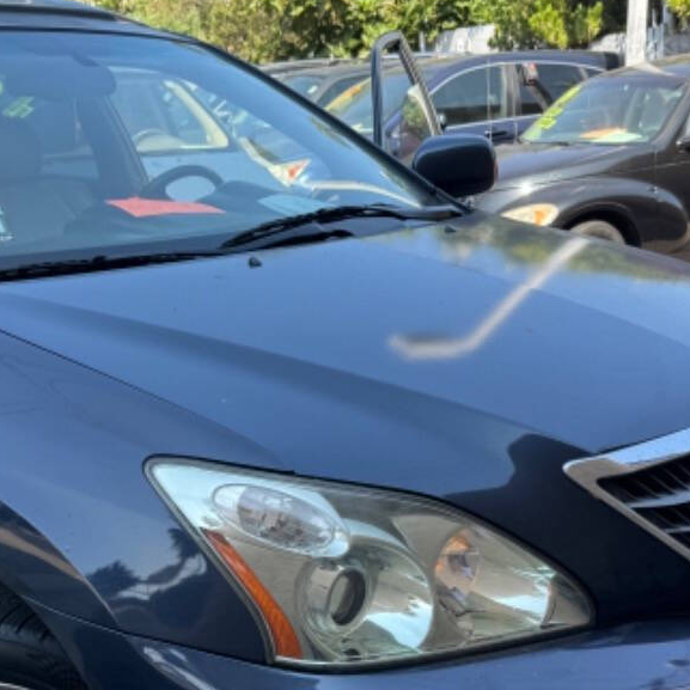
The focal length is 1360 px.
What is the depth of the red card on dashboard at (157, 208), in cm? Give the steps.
Edges: (112, 207), (218, 207)
Actual size ≈ 23.7 cm
Size in pixels = 218 − 112 = 106 px
Distance = focal length × actual size / size in pixels = 1360 × 23.7 / 106 = 304.1 cm
